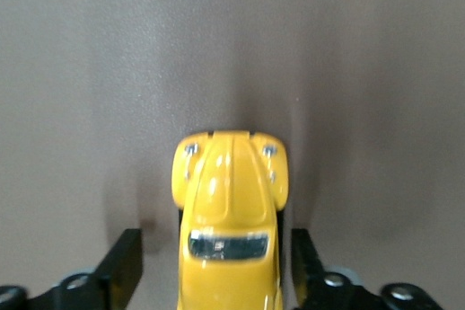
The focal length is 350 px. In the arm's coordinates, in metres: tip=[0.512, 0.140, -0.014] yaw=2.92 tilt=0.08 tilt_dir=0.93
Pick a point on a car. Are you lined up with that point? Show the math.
Car: at (231, 233)
Where the gripper would land: (216, 242)
Offset right in the image ≈ 0.010 m
Offset up in the image ≈ 0.026 m
Image right, in the arm's axes = (cos(yaw), sin(yaw)) = (cos(2.92), sin(2.92)) = (-0.976, 0.220)
Image up, in the arm's axes = (-sin(yaw), cos(yaw)) = (-0.220, -0.976)
Move = offset right × image right + offset up × image up = 0.010 × (-0.976, 0.220) + 0.026 × (-0.220, -0.976) = (-0.015, -0.023) m
New position = tip + move = (0.512, 0.140) + (-0.015, -0.023) = (0.497, 0.117) m
Distance to move = √((-0.015)² + (-0.023)²) = 0.027 m
Lined up (within 0.02 m)? 0.027 ≥ 0.02, so no
